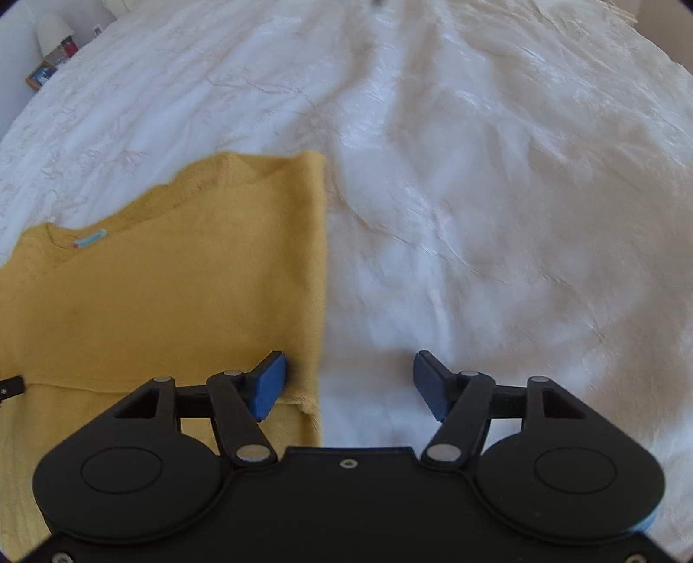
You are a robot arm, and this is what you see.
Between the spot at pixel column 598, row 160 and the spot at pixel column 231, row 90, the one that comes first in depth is the spot at pixel column 598, row 160.
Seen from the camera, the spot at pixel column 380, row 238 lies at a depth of 178 mm.
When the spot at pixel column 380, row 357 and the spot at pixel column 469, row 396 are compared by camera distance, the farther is the spot at pixel column 380, row 357.
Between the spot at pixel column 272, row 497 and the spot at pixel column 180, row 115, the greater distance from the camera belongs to the spot at pixel column 180, row 115.
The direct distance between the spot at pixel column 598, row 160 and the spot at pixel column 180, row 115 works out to 359 mm.
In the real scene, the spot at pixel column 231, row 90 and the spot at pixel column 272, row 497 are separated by 324 mm, point to point.
